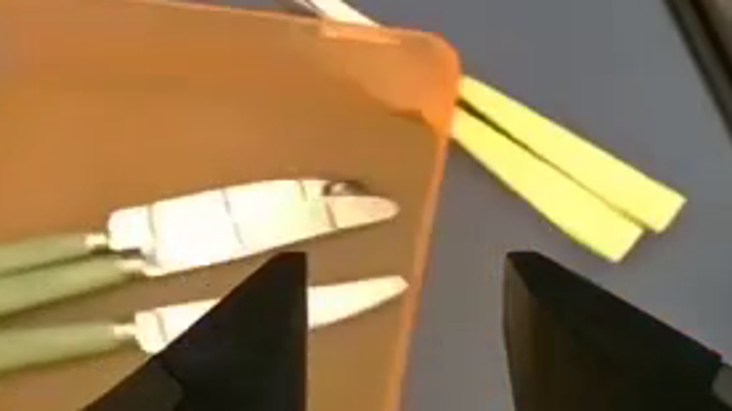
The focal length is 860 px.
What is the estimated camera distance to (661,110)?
39.4 cm

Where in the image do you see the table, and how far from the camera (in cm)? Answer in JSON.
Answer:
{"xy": [635, 49], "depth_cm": 40.6}

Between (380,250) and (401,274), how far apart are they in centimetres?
1.4

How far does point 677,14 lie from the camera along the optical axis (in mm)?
407

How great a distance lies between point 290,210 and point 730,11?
1142mm

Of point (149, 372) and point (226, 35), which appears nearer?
point (149, 372)

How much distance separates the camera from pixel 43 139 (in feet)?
1.362

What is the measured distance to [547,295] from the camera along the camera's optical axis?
0.305 ft

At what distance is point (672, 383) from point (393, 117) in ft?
1.089

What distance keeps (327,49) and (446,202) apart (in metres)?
0.088

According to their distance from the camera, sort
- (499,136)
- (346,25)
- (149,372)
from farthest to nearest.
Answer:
(499,136)
(346,25)
(149,372)

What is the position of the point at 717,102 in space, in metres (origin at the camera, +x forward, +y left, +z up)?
(0.392, -0.158, 0.047)

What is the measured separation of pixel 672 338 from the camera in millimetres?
83

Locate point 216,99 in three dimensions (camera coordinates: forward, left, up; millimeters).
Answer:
(403, 72, 51)

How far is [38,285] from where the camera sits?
37.9cm

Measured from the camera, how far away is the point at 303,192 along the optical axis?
38.8 centimetres

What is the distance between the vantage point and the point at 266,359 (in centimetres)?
7.6
